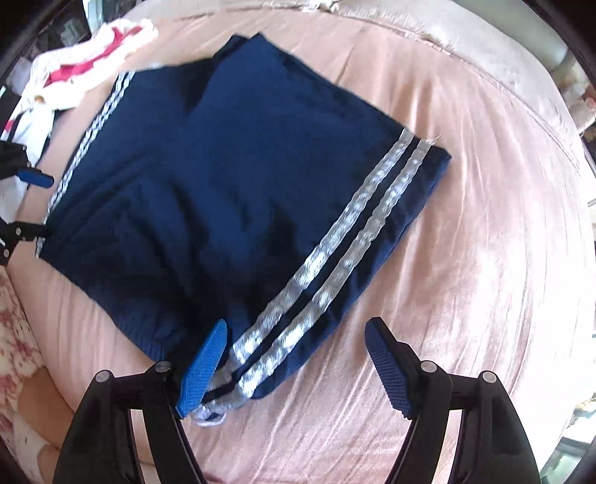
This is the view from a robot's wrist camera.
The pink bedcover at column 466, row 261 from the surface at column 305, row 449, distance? About 0.155 m
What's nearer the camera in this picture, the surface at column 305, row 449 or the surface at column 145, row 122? The surface at column 305, row 449
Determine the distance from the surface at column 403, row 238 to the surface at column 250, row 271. About 0.088 m
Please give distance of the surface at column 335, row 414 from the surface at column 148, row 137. About 0.233 m
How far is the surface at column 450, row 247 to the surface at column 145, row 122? About 0.252 m
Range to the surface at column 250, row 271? About 0.117 m
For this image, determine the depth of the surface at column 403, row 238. About 0.122 m
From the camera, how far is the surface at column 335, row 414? About 0.106 m
